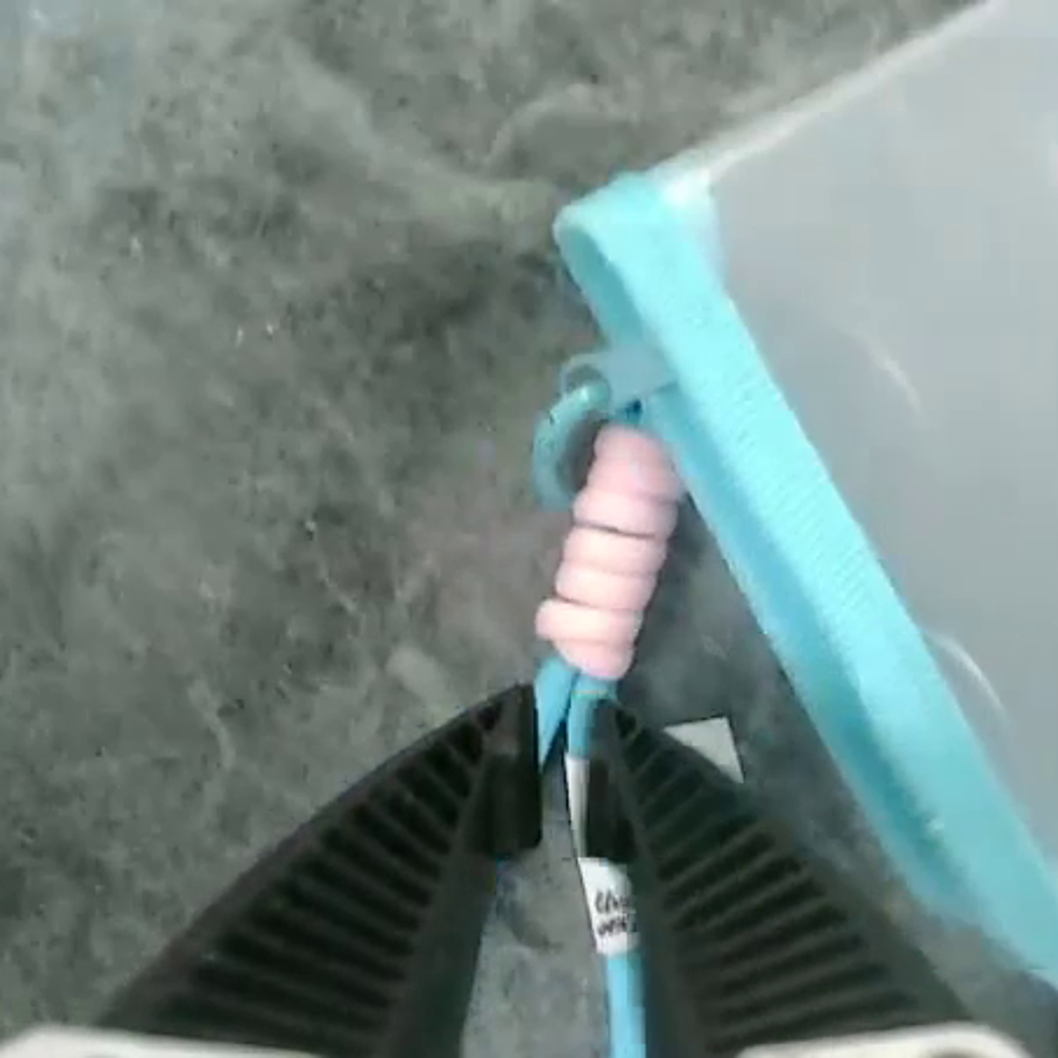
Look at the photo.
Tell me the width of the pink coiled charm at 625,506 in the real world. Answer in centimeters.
1.3
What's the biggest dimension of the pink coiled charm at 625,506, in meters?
0.033
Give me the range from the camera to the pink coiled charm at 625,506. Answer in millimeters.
140
